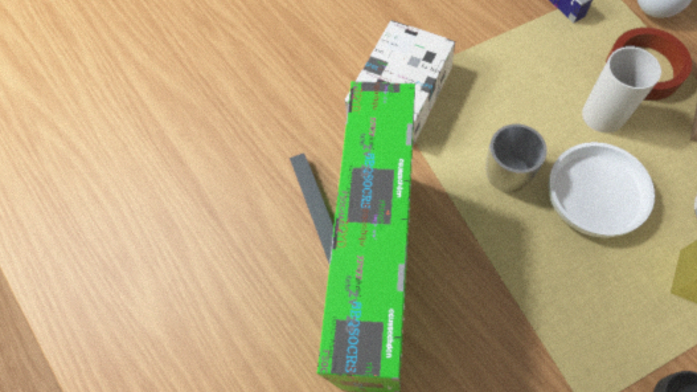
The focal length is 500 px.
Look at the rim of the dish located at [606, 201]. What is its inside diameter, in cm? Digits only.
10.7

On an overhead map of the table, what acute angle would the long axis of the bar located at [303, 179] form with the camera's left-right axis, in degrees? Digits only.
70

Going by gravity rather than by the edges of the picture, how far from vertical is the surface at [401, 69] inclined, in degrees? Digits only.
90

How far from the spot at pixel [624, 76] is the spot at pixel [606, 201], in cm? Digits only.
15.4

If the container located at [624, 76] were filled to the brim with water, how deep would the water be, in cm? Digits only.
8.5

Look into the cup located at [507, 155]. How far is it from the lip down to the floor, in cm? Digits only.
5.5

